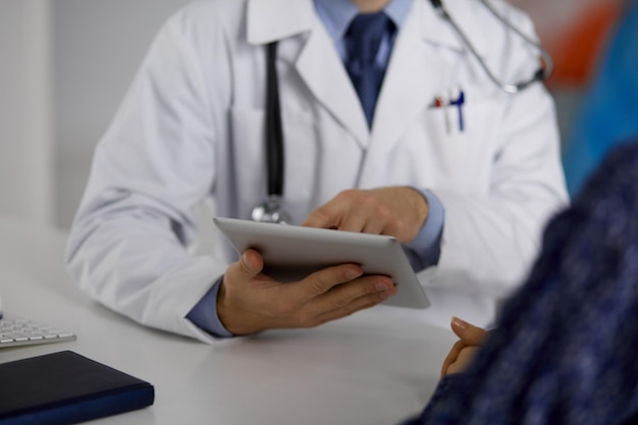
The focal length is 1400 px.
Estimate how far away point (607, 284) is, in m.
0.90
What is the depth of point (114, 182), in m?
1.62
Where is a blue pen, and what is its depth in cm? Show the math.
Pixel: (460, 106)
Edge pixels: (459, 90), (460, 130)
Apparent size = √((460 − 459)² + (130 − 90)²) = 40 px
True size ≈ 5.0 cm
Depth = focal length × true size ÷ apparent size = 1400 × 5.0 ÷ 40 = 175.0 cm
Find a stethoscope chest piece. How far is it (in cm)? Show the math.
Pixel: (270, 212)
Edge pixels: (253, 210), (287, 214)
Apparent size = √((287 − 253)² + (214 − 210)²) = 34 px
True size ≈ 4.1 cm
Depth = focal length × true size ÷ apparent size = 1400 × 4.1 ÷ 34 = 168.8 cm
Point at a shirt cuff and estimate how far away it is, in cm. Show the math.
Pixel: (427, 235)
Edge pixels: (419, 269), (435, 195)
Apparent size = √((435 − 419)² + (269 − 195)²) = 76 px
True size ≈ 8.6 cm
Depth = focal length × true size ÷ apparent size = 1400 × 8.6 ÷ 76 = 158.4 cm
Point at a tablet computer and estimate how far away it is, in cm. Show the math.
Pixel: (323, 254)
Edge pixels: (213, 221), (417, 278)
Apparent size = √((417 − 213)² + (278 − 221)²) = 212 px
True size ≈ 19.4 cm
Depth = focal length × true size ÷ apparent size = 1400 × 19.4 ÷ 212 = 128.1 cm
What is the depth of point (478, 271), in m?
1.63
